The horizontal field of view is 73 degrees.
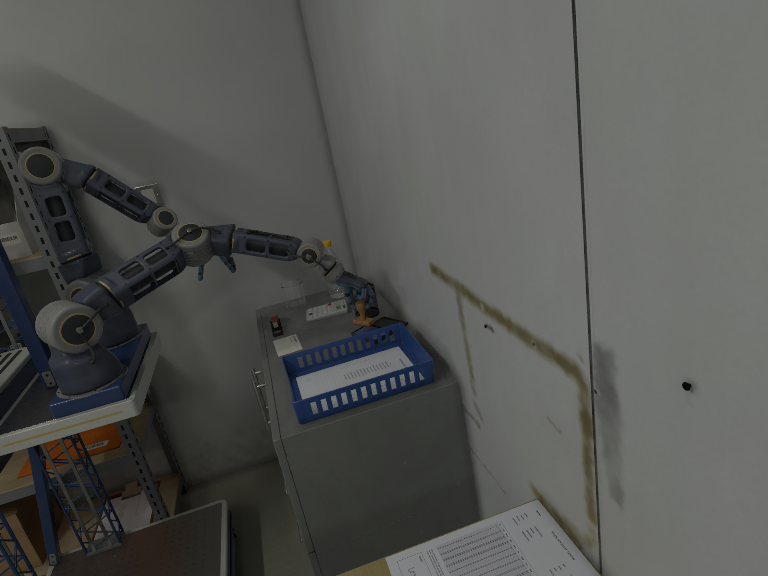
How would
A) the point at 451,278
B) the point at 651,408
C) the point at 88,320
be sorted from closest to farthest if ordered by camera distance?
1. the point at 651,408
2. the point at 451,278
3. the point at 88,320

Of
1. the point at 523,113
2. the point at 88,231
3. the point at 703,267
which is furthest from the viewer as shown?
the point at 88,231

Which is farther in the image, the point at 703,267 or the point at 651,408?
the point at 651,408

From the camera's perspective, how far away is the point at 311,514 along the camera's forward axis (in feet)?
4.062

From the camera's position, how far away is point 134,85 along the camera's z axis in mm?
1846

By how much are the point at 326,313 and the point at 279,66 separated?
0.966 metres

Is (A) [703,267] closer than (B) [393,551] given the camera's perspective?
Yes

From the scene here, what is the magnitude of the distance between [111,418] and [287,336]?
0.580m

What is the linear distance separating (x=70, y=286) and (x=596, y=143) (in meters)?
1.401

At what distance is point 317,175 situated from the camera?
2113mm

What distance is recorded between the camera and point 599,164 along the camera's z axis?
55.0cm

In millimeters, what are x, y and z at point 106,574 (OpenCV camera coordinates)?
(-925, 955, 1724)

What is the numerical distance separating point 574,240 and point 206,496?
2.163m

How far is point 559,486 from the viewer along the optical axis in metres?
0.857

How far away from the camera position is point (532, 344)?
815 mm

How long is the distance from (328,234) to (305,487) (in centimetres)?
120.7

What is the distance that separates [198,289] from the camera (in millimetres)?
2115

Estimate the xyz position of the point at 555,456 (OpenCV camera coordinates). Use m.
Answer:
(0.279, 0.274, 0.842)

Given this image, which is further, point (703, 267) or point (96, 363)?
point (96, 363)

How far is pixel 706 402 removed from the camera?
1.618 ft

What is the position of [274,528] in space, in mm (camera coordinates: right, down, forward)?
(-429, 942, 2024)

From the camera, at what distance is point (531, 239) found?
731mm

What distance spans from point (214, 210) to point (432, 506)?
54.16 inches
